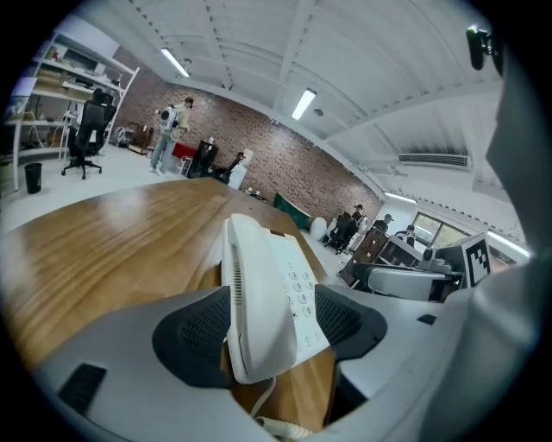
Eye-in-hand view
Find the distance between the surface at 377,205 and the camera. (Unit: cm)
Approximately 413.2 cm

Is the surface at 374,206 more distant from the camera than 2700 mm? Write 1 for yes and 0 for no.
1

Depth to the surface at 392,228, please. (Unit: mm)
Approximately 3494 mm

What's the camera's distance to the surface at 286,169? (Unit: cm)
Approximately 344.3 cm

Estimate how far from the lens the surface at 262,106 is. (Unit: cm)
Approximately 281.7 cm

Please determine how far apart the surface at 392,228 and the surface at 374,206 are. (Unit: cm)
Approximately 102.3 cm

